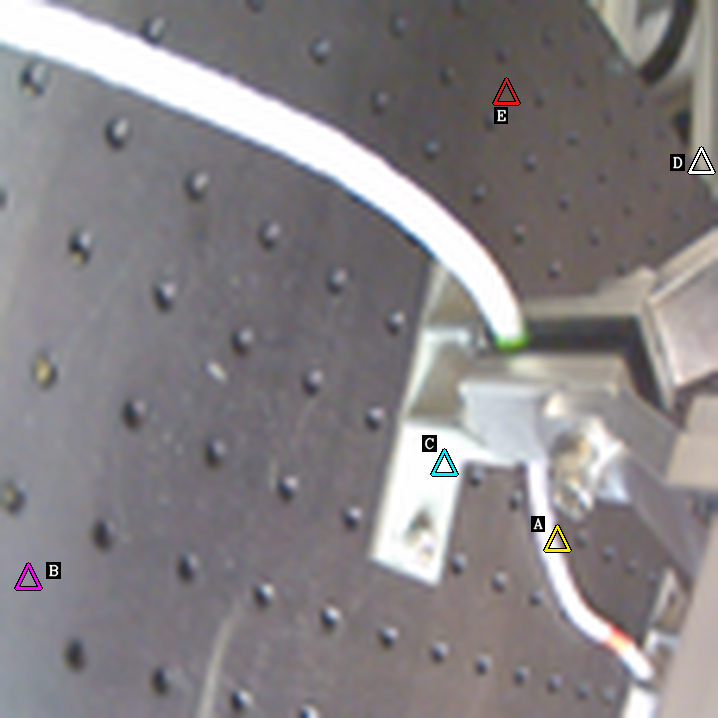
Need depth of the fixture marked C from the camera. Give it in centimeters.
22.7
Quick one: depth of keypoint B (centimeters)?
14.9
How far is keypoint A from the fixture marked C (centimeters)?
7.6
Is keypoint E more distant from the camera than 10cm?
yes
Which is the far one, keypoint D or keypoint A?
keypoint D
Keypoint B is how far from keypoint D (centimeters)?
48.0
